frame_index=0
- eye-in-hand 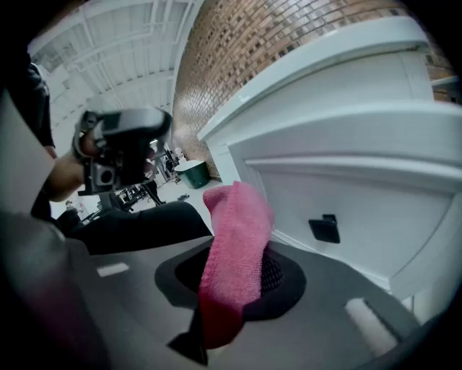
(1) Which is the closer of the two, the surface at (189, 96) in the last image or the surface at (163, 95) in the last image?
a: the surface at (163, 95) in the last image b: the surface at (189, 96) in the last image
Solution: b: the surface at (189, 96) in the last image
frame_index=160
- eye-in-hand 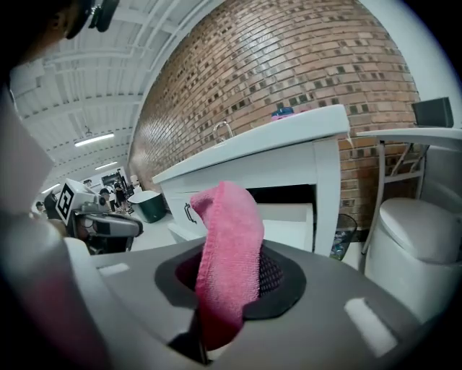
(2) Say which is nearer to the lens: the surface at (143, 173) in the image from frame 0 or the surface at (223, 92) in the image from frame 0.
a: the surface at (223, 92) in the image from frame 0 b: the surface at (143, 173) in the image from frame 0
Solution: b: the surface at (143, 173) in the image from frame 0
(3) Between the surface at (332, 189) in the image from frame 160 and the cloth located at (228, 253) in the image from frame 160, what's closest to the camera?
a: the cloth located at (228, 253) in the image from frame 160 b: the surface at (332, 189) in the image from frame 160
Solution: a: the cloth located at (228, 253) in the image from frame 160
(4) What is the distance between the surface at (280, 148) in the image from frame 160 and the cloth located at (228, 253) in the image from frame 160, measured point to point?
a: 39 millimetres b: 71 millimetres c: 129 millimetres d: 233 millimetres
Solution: d: 233 millimetres
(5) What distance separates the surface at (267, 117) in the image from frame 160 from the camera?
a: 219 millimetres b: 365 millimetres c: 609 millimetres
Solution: c: 609 millimetres
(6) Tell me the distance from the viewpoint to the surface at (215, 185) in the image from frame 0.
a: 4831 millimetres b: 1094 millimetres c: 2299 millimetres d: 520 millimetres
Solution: c: 2299 millimetres
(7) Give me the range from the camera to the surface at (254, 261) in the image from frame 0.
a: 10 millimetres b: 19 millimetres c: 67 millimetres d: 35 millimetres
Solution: c: 67 millimetres
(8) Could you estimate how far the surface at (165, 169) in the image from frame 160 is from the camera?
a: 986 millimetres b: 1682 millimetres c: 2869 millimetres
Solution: b: 1682 millimetres
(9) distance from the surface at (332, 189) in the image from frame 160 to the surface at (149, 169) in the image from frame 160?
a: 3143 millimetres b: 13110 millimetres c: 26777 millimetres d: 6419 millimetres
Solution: a: 3143 millimetres
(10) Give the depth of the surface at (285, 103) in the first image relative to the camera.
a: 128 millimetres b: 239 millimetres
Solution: b: 239 millimetres
